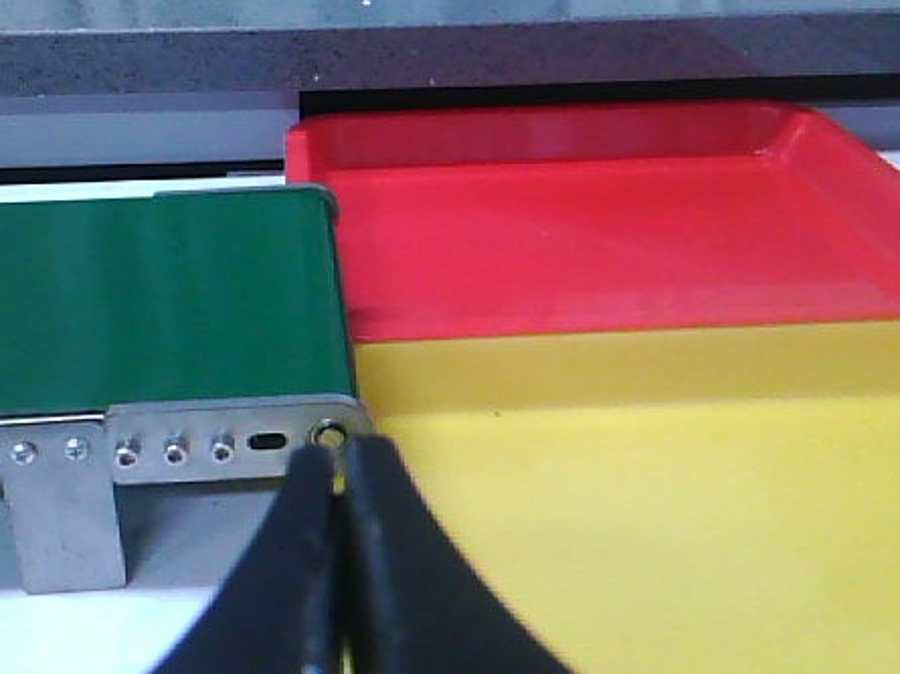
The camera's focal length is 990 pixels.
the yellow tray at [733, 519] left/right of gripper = Right
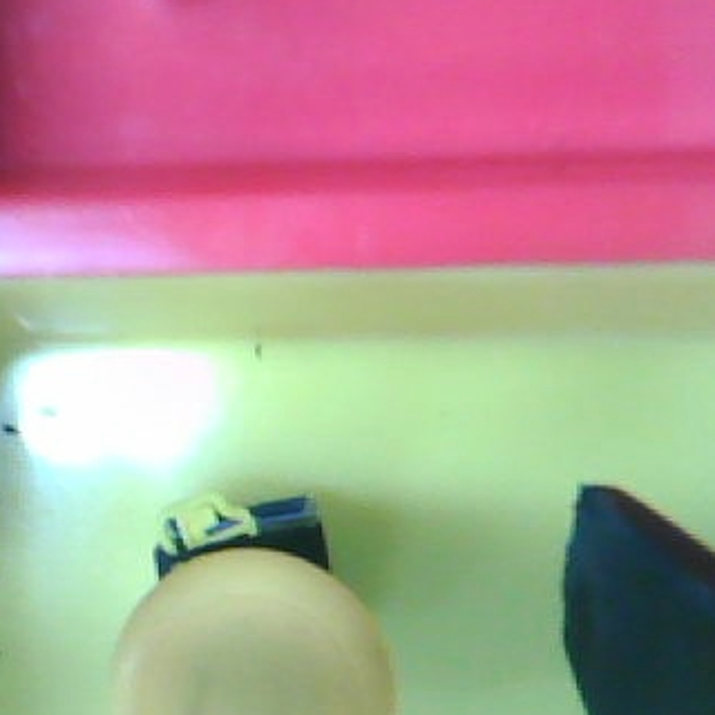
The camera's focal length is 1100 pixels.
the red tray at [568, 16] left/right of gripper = Right
